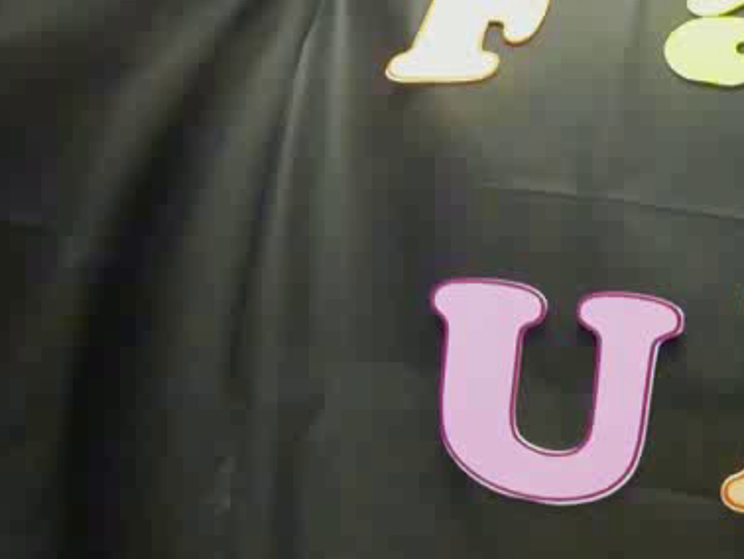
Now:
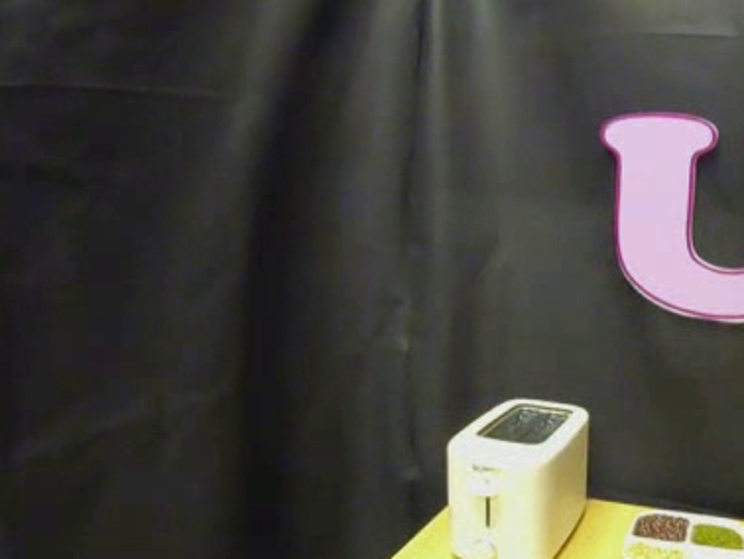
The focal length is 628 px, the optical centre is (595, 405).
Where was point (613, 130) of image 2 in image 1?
[443, 296]
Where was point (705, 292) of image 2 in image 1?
[527, 472]
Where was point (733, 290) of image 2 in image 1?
[555, 472]
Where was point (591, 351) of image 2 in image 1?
[413, 521]
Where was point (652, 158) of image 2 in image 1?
[479, 330]
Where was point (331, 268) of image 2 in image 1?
[157, 415]
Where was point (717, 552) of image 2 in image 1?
out of view
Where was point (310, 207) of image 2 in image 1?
[139, 350]
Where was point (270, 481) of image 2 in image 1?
out of view
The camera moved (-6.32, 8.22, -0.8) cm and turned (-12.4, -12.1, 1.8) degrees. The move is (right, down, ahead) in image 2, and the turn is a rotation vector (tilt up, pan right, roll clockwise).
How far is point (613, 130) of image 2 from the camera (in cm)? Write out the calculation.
Match in image 1: (443, 296)
Lens distortion: too large to triangulate
Estimated depth ≈ 74.2 cm
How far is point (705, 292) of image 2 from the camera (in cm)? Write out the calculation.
Match in image 1: (527, 472)
Lens distortion: too large to triangulate
Estimated depth ≈ 76.9 cm
